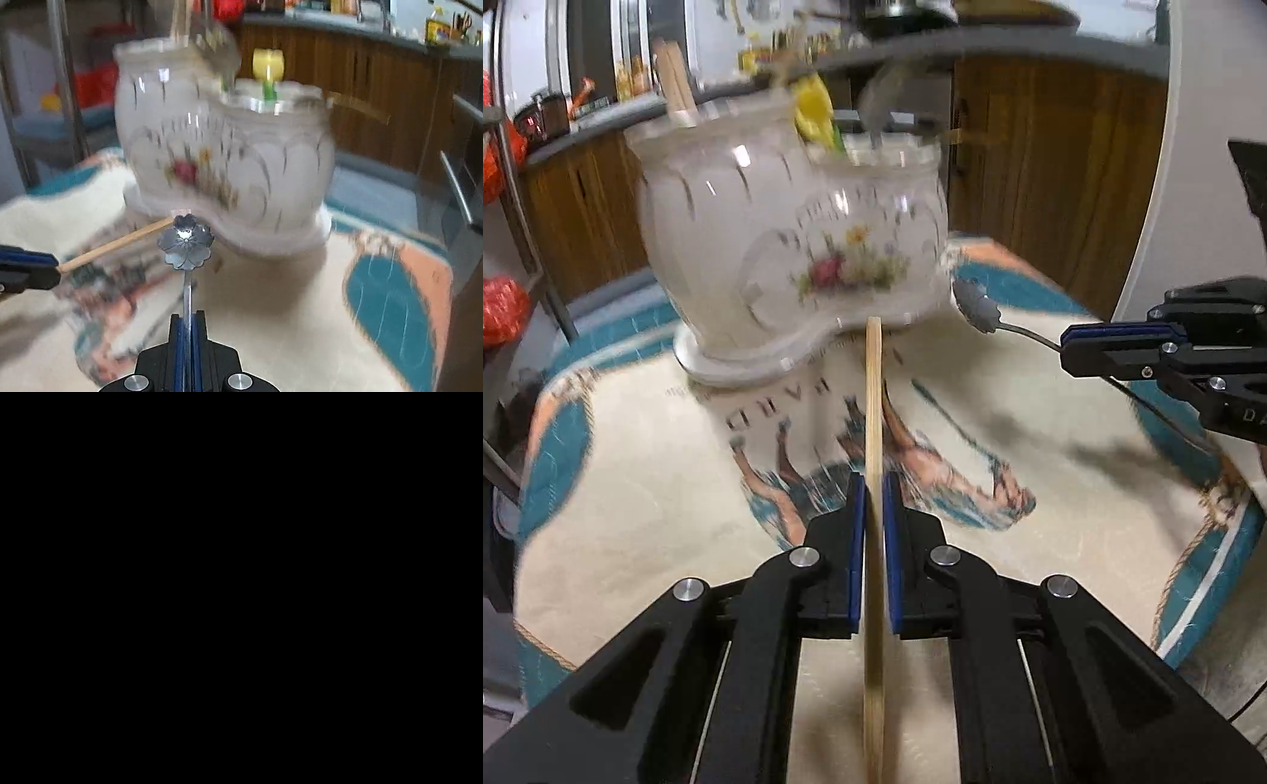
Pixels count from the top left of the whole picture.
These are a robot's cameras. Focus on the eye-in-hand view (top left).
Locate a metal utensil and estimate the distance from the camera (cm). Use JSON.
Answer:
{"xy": [186, 245], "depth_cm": 14.6}

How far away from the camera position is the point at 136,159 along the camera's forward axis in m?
0.218

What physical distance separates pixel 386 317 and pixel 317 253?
0.079 meters

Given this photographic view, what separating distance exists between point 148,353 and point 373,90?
5.215 feet

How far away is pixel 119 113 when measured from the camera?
209mm

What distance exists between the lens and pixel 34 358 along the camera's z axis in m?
0.131

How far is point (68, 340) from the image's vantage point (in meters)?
0.148

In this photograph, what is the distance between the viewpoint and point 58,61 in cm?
47.4

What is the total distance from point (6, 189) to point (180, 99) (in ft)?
2.800

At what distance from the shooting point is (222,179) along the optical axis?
194 millimetres

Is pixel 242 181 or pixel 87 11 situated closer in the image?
pixel 242 181

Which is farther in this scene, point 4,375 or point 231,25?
point 231,25

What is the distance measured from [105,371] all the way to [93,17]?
1.108 m

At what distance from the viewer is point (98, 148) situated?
0.622m

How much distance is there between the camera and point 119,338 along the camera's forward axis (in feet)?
0.511

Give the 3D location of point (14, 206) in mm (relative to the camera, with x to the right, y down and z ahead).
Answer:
(-256, 1, 275)

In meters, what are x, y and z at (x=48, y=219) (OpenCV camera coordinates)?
(-0.191, 0.017, 0.258)

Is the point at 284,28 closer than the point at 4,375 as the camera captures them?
No
